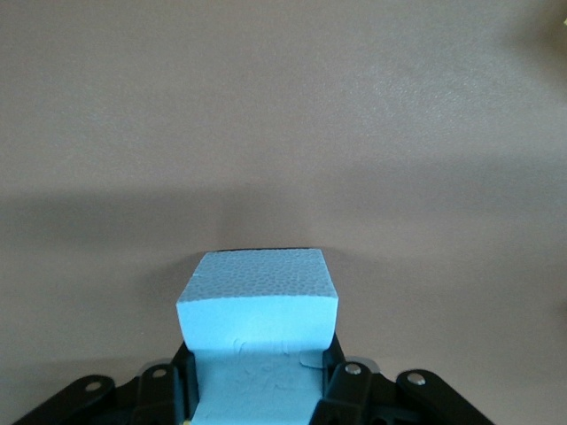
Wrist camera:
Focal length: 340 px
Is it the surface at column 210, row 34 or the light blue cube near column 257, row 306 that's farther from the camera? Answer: surface at column 210, row 34
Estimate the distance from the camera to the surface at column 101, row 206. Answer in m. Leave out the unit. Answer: 0.183
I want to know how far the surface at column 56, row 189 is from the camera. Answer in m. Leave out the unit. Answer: 0.181
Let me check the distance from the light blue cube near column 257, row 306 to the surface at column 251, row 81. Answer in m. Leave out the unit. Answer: 0.113
